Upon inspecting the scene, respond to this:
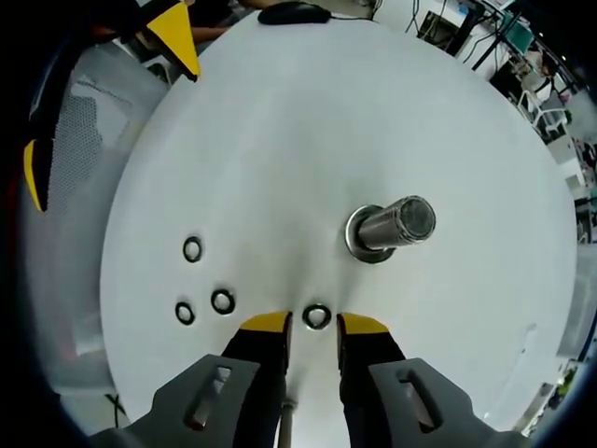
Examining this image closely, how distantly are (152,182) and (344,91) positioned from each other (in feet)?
0.634

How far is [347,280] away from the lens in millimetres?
125

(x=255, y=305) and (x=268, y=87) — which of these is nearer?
(x=255, y=305)

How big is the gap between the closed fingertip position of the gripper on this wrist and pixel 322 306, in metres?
0.013

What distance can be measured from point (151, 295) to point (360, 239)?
168 mm

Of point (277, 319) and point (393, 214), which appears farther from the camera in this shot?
point (277, 319)

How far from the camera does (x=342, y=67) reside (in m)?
0.155

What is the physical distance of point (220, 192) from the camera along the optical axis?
0.436 feet

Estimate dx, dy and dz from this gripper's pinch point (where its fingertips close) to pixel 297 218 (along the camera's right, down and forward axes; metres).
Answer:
(-0.010, -0.068, 0.005)

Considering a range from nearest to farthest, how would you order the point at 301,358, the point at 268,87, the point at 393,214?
the point at 393,214
the point at 301,358
the point at 268,87

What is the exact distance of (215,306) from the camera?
12.1 centimetres

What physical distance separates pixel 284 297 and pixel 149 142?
198 millimetres

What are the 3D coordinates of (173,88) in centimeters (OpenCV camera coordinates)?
(-16.1, -16.9, 15.3)

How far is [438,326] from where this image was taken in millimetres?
120

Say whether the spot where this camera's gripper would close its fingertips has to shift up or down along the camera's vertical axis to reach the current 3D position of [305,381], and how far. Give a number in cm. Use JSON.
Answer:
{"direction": "down", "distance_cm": 5.1}

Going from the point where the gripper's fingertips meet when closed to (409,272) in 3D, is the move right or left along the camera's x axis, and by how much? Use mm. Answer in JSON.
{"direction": "right", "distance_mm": 70}

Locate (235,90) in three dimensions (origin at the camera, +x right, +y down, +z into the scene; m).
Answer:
(-0.068, -0.133, 0.148)

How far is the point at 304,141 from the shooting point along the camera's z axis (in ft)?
0.457

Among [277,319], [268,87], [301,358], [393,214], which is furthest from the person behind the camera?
[268,87]

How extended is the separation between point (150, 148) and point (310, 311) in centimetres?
20.6

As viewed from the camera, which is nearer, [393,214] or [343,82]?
[393,214]

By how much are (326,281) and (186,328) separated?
0.375 ft

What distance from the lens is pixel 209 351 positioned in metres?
0.116

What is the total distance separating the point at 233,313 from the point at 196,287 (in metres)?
0.033

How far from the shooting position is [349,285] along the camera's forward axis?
0.410ft

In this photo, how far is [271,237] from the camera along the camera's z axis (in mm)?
129

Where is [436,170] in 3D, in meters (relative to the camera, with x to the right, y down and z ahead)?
(0.112, -0.049, 0.139)
